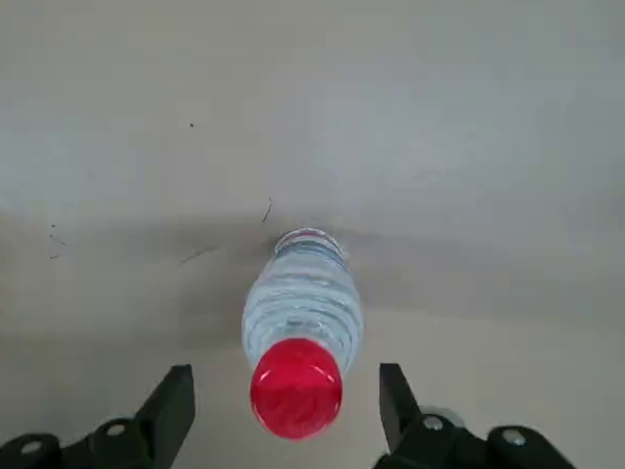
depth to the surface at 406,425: 4.2 in
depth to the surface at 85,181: 13.9 in
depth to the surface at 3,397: 14.9 in
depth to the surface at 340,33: 13.1 in
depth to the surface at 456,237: 13.7 in
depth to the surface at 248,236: 13.9 in
